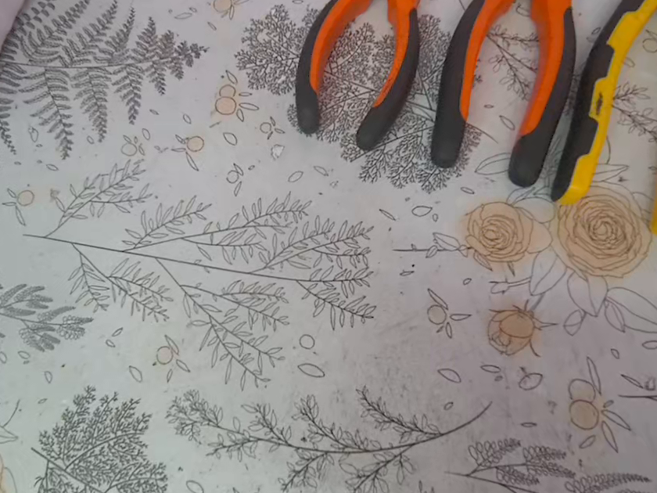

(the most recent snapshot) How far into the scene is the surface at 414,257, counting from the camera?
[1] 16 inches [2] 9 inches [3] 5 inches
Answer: 2
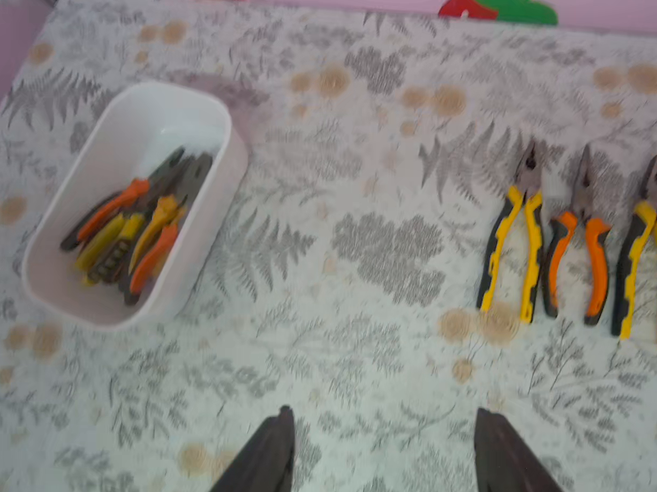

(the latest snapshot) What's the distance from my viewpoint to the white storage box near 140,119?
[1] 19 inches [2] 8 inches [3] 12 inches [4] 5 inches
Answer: 1
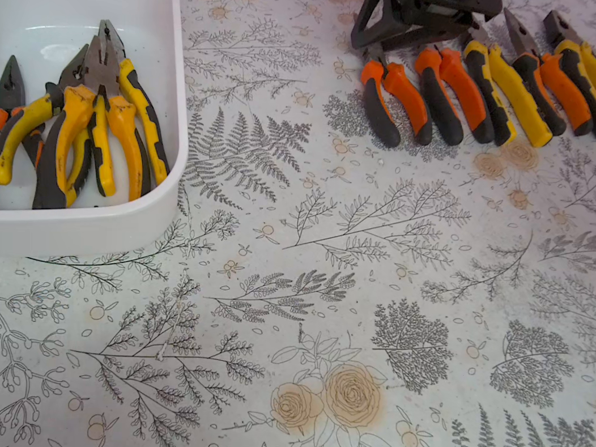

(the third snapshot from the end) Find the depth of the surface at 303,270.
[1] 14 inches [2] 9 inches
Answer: 2
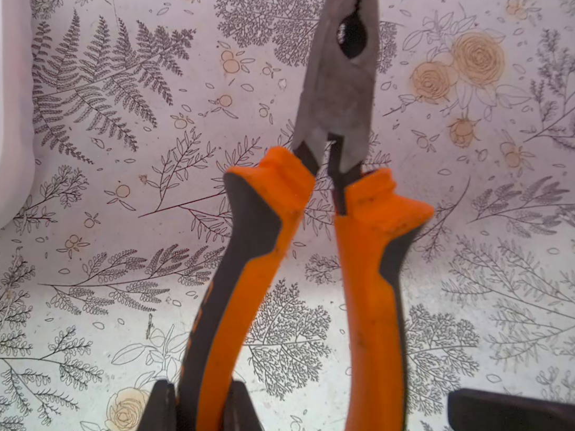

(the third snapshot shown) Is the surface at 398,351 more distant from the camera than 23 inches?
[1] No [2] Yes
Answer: 1
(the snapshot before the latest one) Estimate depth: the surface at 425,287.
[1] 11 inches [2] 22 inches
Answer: 1
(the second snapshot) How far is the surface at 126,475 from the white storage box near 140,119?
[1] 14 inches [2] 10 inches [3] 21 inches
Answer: 1
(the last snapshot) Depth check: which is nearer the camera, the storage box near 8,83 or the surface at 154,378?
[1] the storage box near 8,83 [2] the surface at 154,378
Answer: 1
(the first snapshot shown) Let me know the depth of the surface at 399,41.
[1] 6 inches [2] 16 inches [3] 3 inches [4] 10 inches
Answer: 4
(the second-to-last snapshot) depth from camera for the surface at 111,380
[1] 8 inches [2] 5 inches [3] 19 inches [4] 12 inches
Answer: 1
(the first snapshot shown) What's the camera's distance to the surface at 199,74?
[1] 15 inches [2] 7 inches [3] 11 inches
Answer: 3
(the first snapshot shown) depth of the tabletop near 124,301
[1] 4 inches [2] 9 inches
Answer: 2
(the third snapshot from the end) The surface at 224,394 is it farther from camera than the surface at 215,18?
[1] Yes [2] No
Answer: 2
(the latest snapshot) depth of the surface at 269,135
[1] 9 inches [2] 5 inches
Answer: 1
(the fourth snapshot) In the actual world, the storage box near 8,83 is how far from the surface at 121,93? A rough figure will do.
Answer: 3 inches
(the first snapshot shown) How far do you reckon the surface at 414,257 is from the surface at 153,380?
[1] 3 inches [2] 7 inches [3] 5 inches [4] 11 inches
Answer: 3
